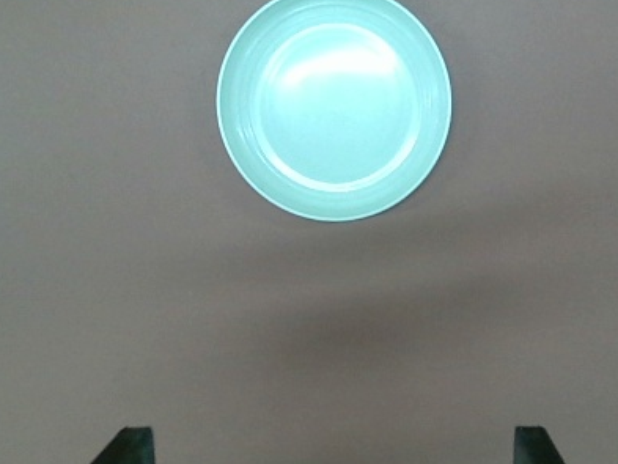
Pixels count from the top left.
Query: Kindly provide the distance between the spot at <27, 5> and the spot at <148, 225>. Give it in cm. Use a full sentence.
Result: Between the spot at <27, 5> and the spot at <148, 225>, the distance is 21.5 centimetres.
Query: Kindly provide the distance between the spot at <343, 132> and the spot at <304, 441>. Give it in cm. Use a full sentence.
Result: Between the spot at <343, 132> and the spot at <304, 441>, the distance is 29.9 centimetres.
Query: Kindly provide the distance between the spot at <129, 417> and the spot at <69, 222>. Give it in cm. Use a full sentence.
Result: Between the spot at <129, 417> and the spot at <69, 222>, the distance is 19.6 centimetres.
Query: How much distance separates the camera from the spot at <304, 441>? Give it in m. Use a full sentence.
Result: The spot at <304, 441> is at a depth of 0.601 metres.
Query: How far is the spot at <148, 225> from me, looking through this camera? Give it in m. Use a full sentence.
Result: The distance from the camera to the spot at <148, 225> is 0.573 metres.
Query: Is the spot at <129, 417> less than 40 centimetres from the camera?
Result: No.
